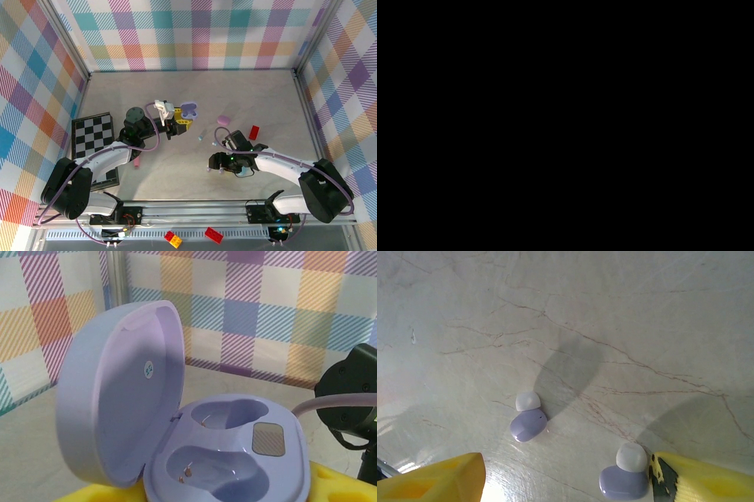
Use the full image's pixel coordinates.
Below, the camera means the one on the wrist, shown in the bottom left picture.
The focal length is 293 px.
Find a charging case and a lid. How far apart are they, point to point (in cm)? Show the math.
Charging case: at (223, 487), depth ≈ 6.9 cm
Lid: at (120, 391), depth ≈ 7.3 cm
Gap across the image ≈ 3.4 cm
Depth gap = 7.3 - 6.9 = 0.4 cm
Distance = sqrt(gap across the image^2 + depth gap^2) = sqrt(3.4^2 + 0.4^2) = 3.4 cm
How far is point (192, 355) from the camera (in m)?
0.824
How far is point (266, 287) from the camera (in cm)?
68.8
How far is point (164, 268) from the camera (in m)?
0.745
